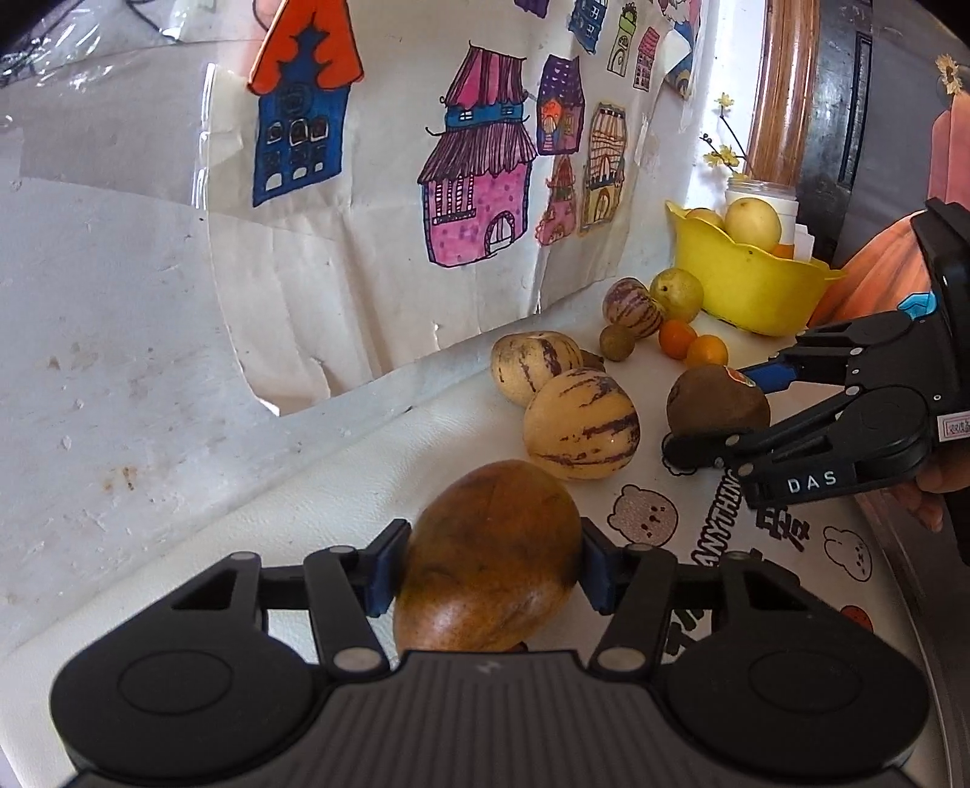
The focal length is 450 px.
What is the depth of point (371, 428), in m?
0.217
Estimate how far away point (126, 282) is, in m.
0.098
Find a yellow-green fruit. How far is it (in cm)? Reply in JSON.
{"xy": [527, 362], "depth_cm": 22.9}
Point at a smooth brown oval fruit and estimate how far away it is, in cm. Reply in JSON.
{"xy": [493, 551], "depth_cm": 11.0}
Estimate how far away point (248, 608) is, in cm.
7.1
